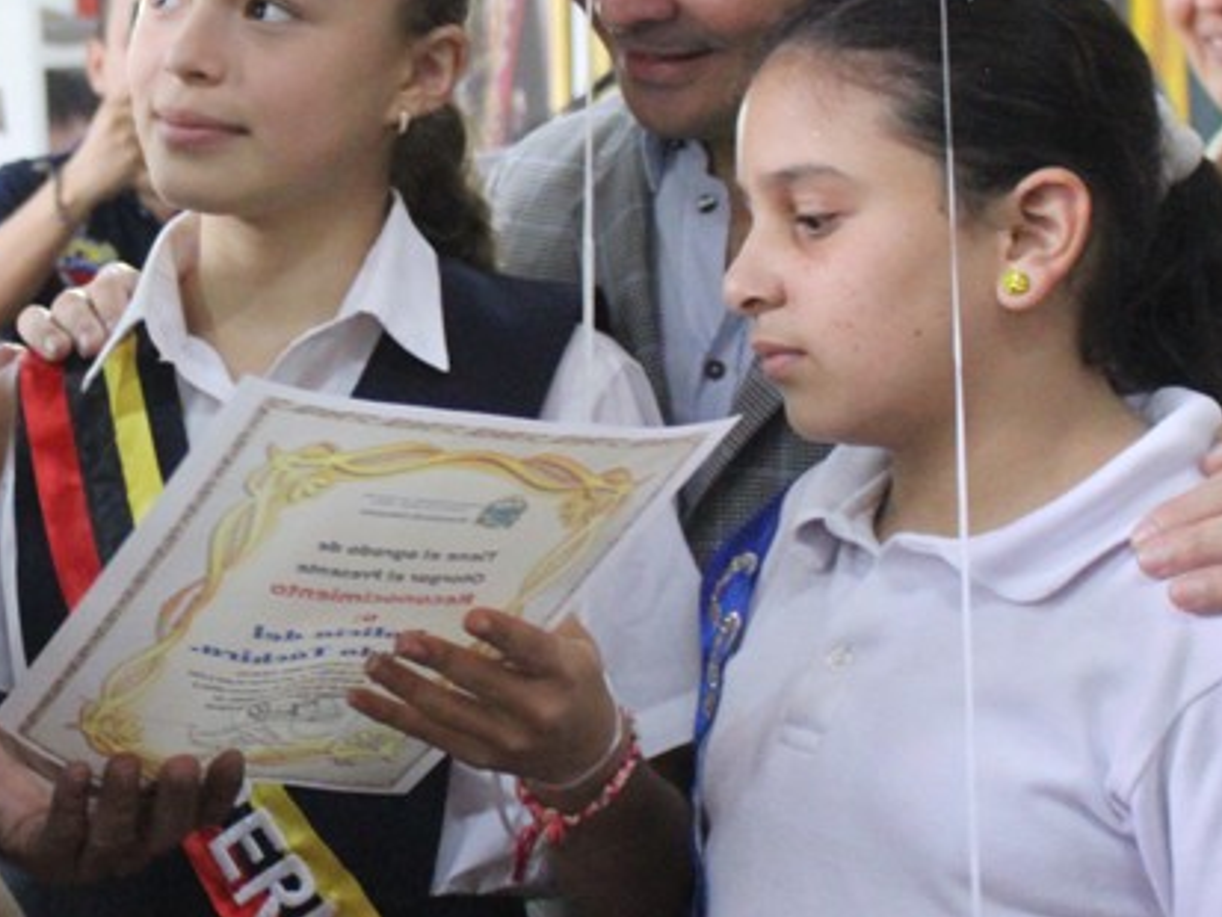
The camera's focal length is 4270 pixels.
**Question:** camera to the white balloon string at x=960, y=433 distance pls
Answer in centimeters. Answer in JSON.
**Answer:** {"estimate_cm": 169.2}

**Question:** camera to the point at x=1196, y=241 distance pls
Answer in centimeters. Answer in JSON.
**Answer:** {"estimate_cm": 180.5}

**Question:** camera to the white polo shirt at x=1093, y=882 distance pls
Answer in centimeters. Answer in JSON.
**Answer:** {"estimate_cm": 167.2}

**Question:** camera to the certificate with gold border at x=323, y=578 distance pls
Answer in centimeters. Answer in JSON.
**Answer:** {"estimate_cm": 170.0}

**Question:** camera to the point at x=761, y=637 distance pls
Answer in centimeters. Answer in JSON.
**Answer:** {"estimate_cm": 185.7}

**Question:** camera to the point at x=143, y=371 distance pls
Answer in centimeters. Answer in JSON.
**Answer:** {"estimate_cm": 195.3}

